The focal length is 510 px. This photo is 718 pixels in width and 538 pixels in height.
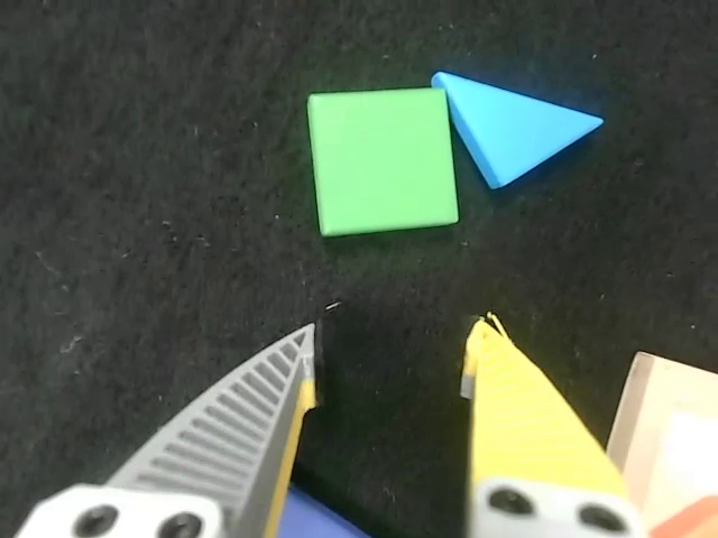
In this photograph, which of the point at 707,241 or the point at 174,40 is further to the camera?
the point at 707,241

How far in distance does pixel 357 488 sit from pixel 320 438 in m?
0.017

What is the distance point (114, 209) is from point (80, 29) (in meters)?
0.047

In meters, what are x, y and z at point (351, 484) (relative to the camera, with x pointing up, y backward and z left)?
(-0.061, -0.141, -0.001)

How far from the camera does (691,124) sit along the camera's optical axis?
0.154 m

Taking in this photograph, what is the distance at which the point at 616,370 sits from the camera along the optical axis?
151 mm

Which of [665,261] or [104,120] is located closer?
[104,120]

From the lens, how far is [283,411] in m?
0.101

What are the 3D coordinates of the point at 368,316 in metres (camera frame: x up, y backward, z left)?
(-0.015, -0.142, -0.006)

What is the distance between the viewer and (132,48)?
13.3 centimetres

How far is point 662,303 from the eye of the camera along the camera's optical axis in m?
0.153

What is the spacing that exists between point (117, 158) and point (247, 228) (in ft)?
0.123

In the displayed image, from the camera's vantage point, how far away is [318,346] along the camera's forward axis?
13.4 centimetres

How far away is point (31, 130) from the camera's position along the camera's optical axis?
0.130m

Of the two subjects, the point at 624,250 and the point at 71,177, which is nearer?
the point at 71,177

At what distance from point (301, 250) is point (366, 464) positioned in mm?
62

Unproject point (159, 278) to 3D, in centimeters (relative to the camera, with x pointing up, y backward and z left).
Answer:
(-0.4, -13.4, 4.9)

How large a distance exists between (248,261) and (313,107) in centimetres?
4.4

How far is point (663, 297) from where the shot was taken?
0.502 feet

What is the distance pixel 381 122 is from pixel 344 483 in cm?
9.8

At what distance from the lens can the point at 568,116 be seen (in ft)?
0.464
